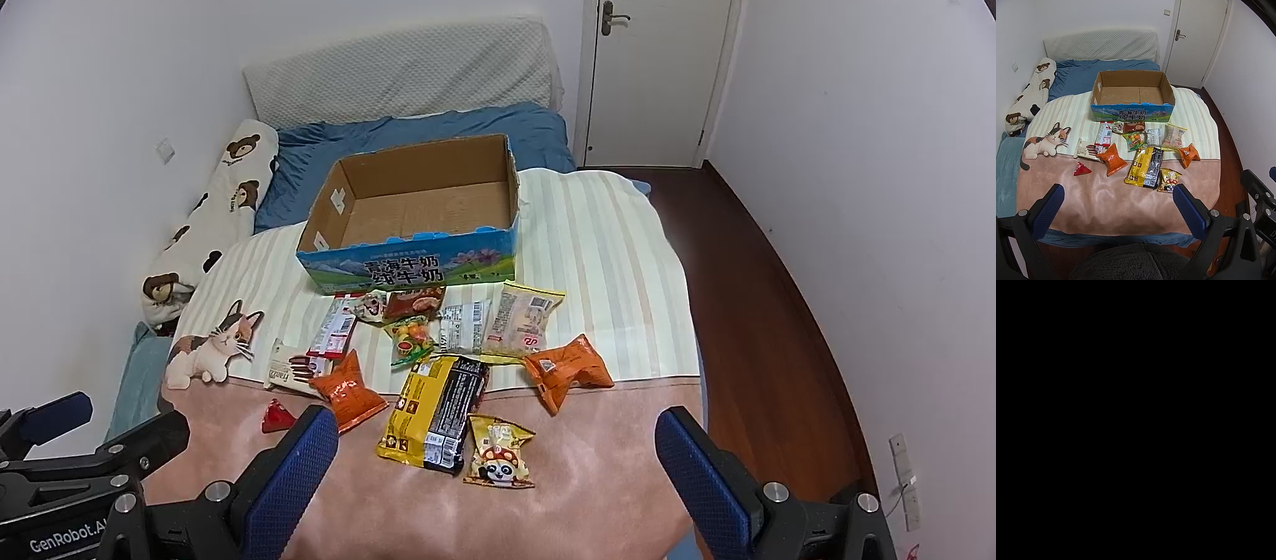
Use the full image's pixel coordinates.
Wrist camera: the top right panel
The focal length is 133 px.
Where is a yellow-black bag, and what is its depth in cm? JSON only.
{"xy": [1146, 167], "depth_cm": 45.0}
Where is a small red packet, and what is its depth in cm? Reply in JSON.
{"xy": [1081, 169], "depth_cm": 46.4}
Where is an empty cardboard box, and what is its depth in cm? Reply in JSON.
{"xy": [1132, 93], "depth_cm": 62.7}
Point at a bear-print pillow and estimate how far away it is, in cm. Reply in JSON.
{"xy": [1031, 97], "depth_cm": 97.9}
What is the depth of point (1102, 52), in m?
1.40
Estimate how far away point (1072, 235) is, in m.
0.51
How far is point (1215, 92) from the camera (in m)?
1.58
